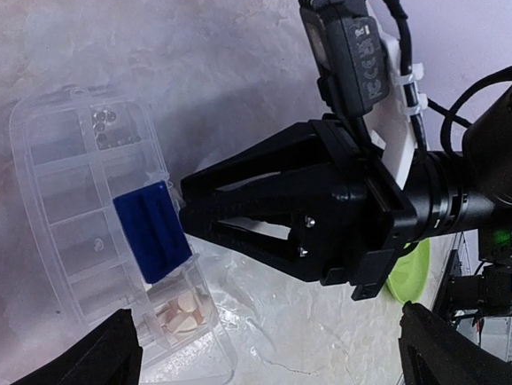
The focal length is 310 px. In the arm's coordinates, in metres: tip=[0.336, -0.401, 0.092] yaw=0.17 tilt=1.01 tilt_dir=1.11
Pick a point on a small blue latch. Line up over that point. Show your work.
Small blue latch: pixel (156, 239)
Where the gripper would land: (163, 303)
Gap right in the image ≈ -0.016 m
Gap up in the image ≈ 0.032 m
Image right, in the arm's axes = (cos(yaw), sin(yaw)) = (cos(0.17), sin(0.17)) = (0.986, 0.169)
Image up, in the arm's axes = (-sin(yaw), cos(yaw)) = (-0.169, 0.986)
Move = gap right × image right + gap up × image up = -0.016 × (0.986, 0.169) + 0.032 × (-0.169, 0.986) = (-0.021, 0.029) m
Target = tip + move = (0.336, -0.401) + (-0.021, 0.029) = (0.315, -0.372) m
Distance to move = √((-0.021)² + 0.029²) = 0.036 m
Lined up before moving (within 0.02 m)? 0.036 ≥ 0.02, so no
